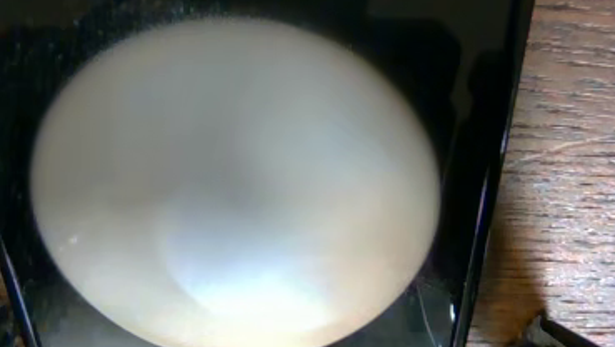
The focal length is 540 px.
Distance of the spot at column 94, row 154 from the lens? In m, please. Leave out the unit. 0.068
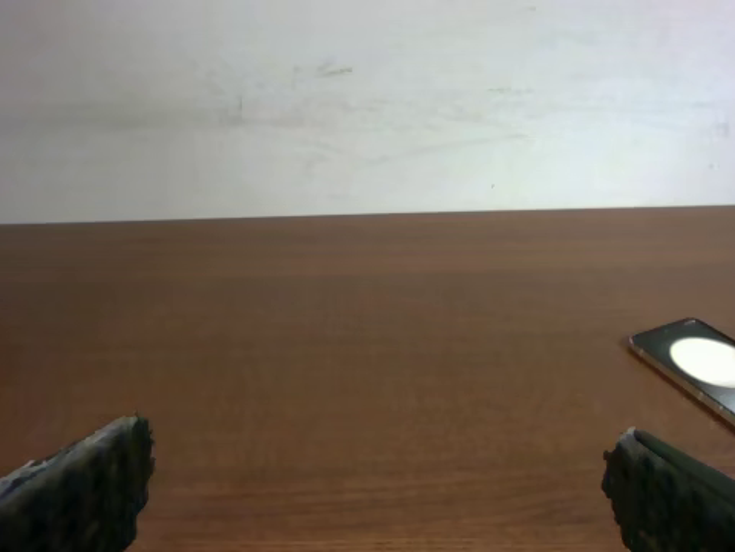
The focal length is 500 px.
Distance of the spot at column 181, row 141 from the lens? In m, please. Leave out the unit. 0.592
